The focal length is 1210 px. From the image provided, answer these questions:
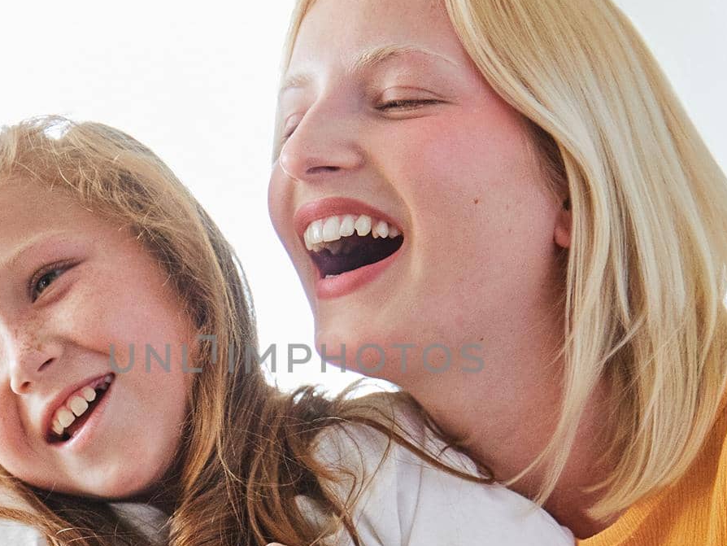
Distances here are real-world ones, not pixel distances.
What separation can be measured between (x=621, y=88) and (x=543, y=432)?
11.5 inches

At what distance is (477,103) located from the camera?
3.17 ft

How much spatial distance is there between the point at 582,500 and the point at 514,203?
0.26 m

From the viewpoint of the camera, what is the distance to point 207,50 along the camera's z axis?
190 centimetres

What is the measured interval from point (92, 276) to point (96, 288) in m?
0.01

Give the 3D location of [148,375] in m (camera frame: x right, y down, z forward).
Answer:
(-0.16, 0.08, 0.88)

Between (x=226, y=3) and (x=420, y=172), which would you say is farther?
(x=226, y=3)

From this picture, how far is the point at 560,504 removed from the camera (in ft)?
3.33

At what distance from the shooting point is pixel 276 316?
171 centimetres

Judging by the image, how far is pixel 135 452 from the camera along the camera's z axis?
86cm

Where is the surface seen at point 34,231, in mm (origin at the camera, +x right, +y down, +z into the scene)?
(-240, -31, 879)

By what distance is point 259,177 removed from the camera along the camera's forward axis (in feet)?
6.02

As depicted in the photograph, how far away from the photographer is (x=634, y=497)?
92cm

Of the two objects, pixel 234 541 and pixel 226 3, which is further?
pixel 226 3

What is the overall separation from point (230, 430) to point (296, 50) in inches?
13.0

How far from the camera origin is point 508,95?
961mm

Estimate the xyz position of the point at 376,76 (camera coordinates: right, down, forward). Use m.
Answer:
(0.01, -0.15, 0.97)

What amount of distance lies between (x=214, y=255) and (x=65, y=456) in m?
0.22

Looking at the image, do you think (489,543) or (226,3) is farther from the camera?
(226,3)

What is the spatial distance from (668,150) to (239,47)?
3.46ft

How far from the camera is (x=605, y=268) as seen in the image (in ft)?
3.19
